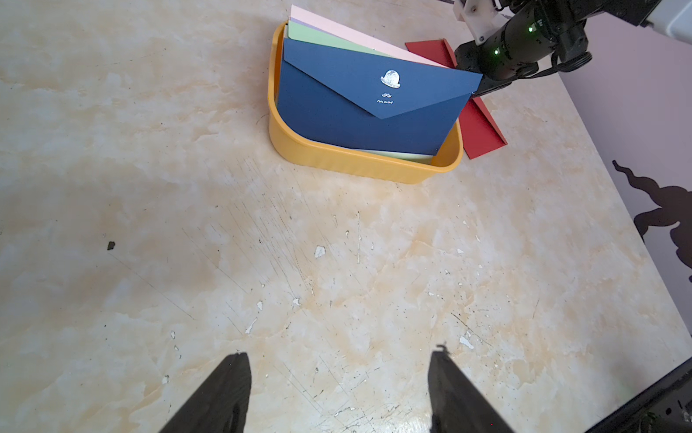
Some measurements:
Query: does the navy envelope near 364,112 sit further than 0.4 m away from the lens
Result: No.
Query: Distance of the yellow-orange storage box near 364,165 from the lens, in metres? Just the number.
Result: 0.336
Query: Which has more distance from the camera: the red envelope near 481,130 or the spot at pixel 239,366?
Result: red envelope near 481,130
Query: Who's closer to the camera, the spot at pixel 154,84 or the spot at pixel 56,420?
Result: spot at pixel 56,420
